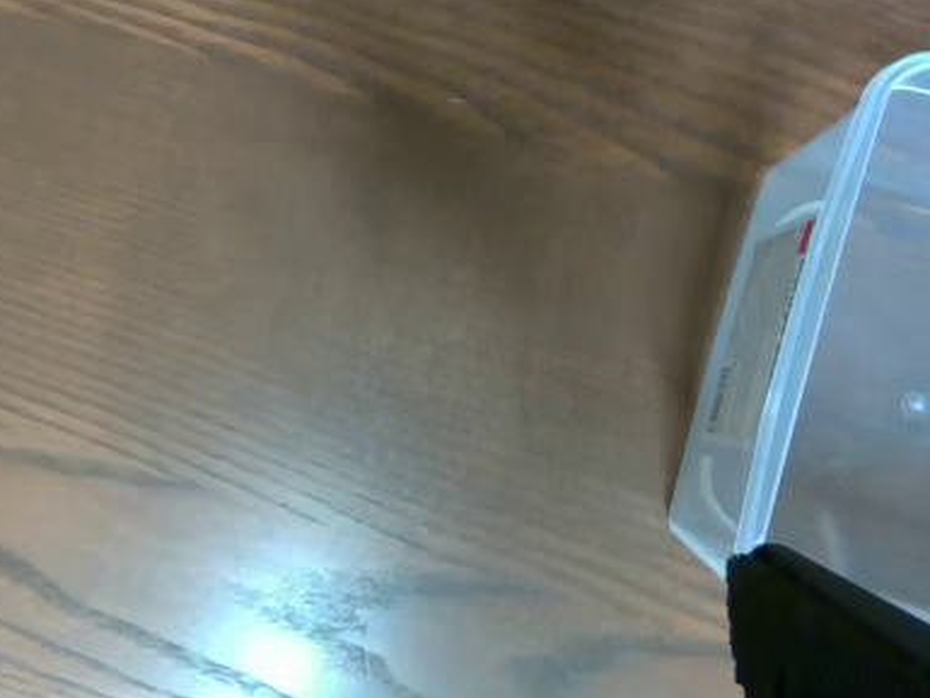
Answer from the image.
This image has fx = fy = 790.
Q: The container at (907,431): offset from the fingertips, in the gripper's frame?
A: Right 22.8 cm, down 11.5 cm, forward 19.6 cm
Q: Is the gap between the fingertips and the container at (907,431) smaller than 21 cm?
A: Nope
